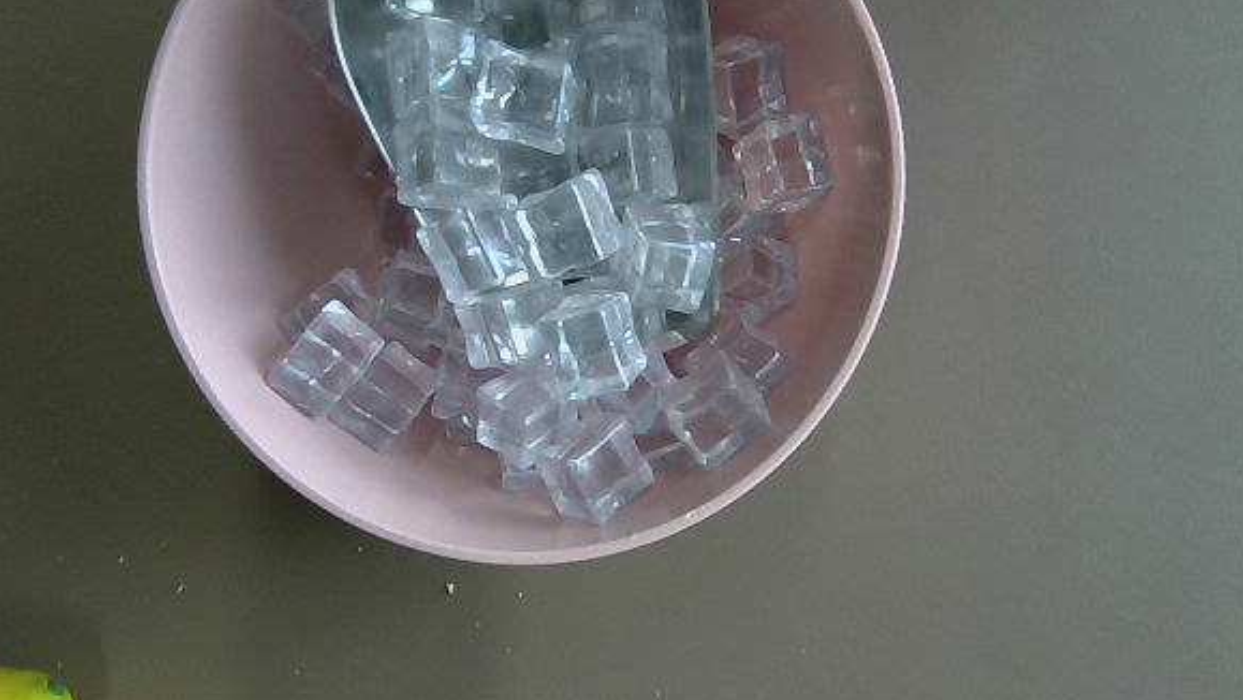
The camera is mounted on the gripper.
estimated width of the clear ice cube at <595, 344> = 0.9 inches
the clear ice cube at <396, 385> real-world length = 1.2 inches
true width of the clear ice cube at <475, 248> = 1.0 inches
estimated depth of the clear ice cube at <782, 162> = 11.7 inches
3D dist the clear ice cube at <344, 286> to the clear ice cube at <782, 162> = 5.5 inches
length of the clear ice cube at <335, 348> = 1.2 inches
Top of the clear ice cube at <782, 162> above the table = 2.2 inches
